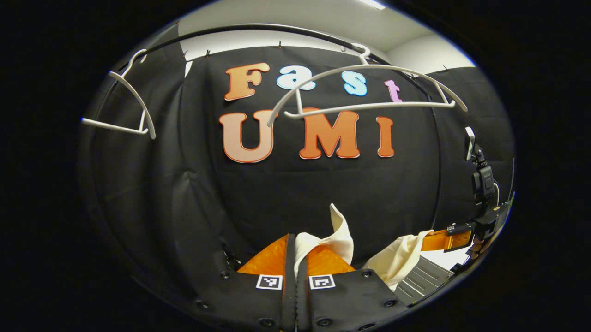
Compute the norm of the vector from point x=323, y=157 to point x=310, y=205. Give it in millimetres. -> Around 309 millimetres.
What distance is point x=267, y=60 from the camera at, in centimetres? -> Point x=267, y=60 sits about 66.7 centimetres away.
